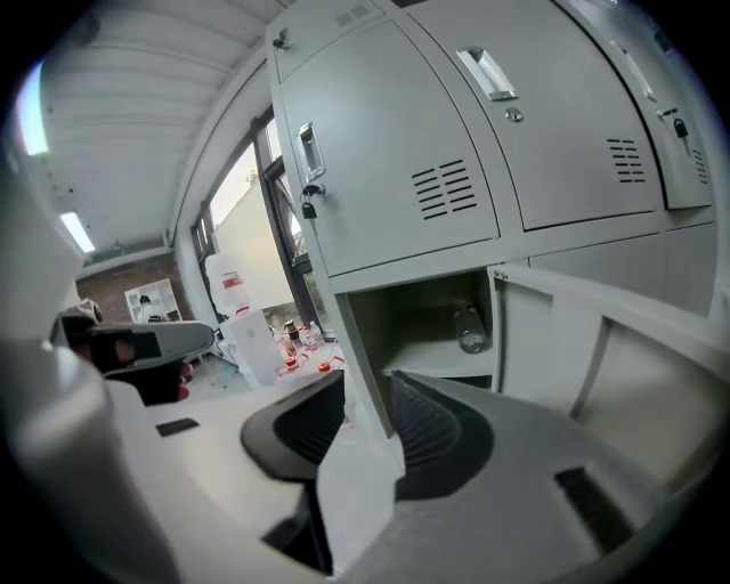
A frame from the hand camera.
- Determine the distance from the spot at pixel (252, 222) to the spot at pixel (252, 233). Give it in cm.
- 11 centimetres
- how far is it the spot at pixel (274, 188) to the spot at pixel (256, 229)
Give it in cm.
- 50 centimetres
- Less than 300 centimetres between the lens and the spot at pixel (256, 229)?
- yes
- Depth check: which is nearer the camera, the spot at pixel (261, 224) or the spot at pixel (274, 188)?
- the spot at pixel (274, 188)
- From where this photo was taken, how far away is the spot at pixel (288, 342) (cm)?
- 134 centimetres
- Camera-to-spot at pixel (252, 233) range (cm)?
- 153 centimetres
